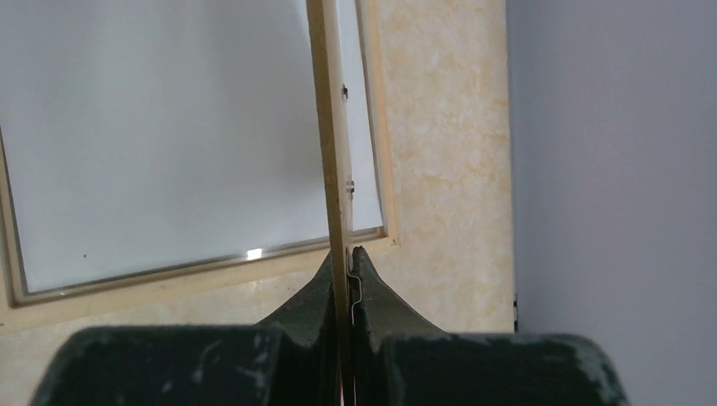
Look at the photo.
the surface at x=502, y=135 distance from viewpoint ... 52.6 cm
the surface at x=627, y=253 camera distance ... 46.6 cm
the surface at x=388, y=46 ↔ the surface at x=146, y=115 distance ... 26.9 cm
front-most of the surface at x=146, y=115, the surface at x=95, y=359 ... the surface at x=95, y=359
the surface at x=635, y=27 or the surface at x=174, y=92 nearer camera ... the surface at x=174, y=92
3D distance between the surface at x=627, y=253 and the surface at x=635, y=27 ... 28.5 cm
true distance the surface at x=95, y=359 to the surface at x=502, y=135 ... 55.7 cm
